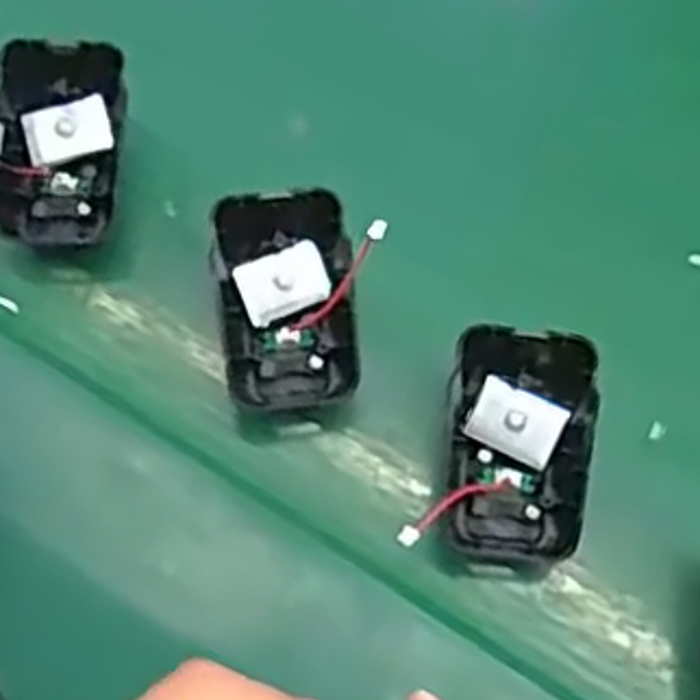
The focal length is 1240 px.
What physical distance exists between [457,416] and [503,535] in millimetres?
40

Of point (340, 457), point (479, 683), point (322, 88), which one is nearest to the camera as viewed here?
point (479, 683)

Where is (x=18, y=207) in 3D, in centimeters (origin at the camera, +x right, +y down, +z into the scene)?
(-11.4, -4.9, 41.9)

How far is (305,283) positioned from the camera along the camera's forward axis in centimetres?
40.9

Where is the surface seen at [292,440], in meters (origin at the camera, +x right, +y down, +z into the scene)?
(-0.020, 0.030, 0.420)

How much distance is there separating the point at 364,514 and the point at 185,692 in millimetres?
163

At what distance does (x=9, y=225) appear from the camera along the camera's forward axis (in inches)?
16.43

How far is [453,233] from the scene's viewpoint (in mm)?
451

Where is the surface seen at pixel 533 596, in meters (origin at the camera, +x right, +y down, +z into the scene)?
(0.058, 0.078, 0.399)

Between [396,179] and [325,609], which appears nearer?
[325,609]

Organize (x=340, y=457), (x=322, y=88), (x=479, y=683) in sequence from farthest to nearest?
1. (x=322, y=88)
2. (x=340, y=457)
3. (x=479, y=683)

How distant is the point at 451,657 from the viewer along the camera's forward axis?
0.38 m

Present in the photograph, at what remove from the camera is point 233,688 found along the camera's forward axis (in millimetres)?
254

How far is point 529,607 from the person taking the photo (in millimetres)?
399

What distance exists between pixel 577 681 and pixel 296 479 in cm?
10.8

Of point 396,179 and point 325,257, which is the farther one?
point 396,179

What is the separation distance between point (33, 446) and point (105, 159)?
10.4cm

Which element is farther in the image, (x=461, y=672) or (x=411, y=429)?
(x=411, y=429)

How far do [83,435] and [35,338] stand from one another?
0.04m

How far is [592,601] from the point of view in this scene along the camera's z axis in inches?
15.63

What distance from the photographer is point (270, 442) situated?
42.1 centimetres

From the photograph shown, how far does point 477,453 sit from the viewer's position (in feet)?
1.31

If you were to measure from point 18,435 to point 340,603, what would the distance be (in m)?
0.12
